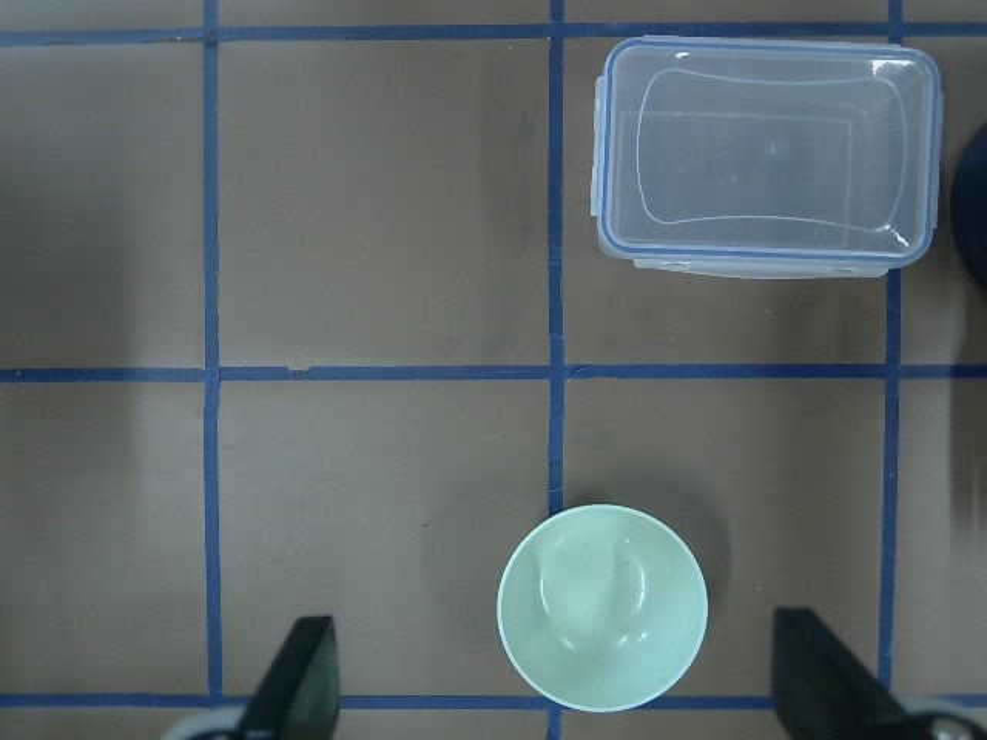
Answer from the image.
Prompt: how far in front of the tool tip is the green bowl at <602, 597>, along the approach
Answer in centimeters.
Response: 33 centimeters

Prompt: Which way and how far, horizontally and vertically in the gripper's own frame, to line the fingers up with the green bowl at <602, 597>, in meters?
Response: right 0.06 meters, then down 0.14 meters

